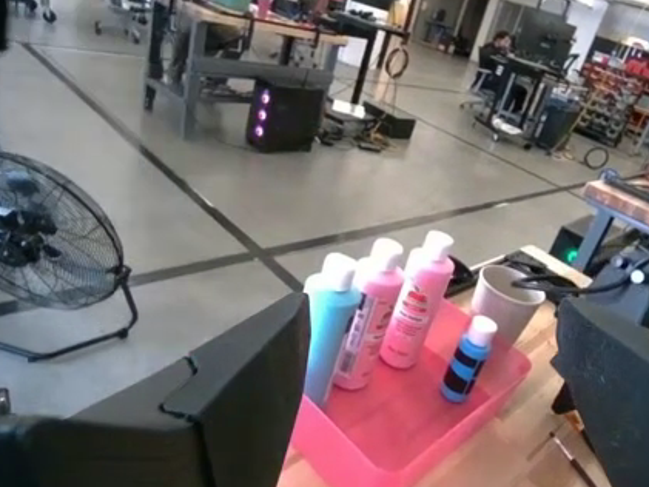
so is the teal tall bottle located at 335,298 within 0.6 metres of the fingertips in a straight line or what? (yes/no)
Yes
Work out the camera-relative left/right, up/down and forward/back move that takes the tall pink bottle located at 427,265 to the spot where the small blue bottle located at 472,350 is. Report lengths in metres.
Right: 0.05 metres, down: 0.09 metres and forward: 0.00 metres
